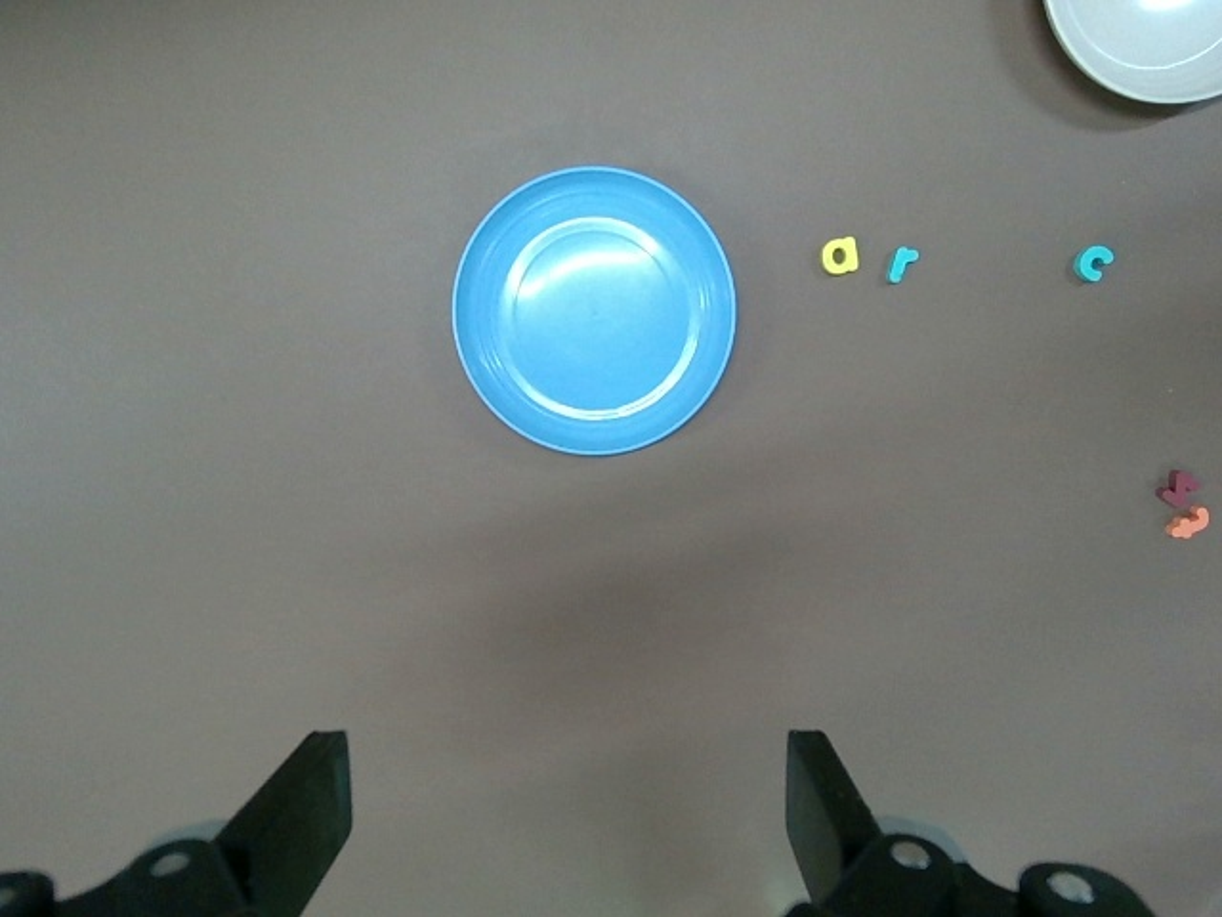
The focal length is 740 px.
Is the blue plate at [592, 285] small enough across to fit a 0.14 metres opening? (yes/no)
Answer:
No
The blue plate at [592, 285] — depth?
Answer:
0.527 metres
